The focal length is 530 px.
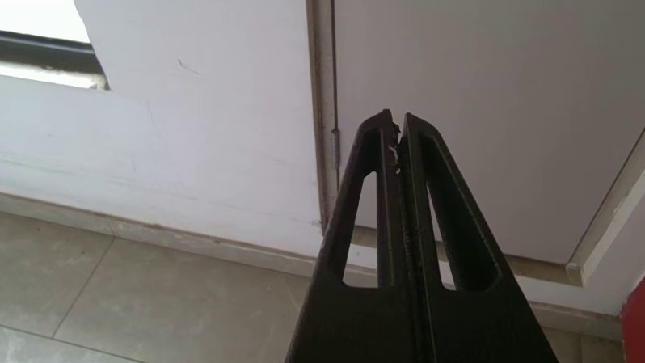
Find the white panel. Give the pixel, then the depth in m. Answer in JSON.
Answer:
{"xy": [527, 34], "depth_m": 0.703}

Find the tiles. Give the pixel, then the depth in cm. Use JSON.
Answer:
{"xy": [35, 325], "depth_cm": 124.1}

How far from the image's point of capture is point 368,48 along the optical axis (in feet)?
2.607

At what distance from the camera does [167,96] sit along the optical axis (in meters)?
0.952

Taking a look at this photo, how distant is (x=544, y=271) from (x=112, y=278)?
987 mm

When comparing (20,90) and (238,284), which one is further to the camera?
(238,284)

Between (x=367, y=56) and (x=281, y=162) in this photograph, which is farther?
(x=281, y=162)

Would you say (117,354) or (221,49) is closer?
(221,49)

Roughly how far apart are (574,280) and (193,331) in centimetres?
82.5

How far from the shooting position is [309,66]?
816 mm

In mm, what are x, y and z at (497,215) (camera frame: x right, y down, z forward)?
(339, 65, 1008)

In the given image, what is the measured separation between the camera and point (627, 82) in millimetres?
716

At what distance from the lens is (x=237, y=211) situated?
46.22 inches

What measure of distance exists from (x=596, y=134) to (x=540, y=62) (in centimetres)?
16.8

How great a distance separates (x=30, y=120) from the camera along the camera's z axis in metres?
1.118

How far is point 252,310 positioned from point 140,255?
32.7 cm

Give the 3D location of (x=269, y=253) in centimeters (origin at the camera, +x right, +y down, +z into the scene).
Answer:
(-12.2, 16.7, 125.9)

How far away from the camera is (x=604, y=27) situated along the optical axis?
665 millimetres

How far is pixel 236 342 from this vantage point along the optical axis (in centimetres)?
119.5
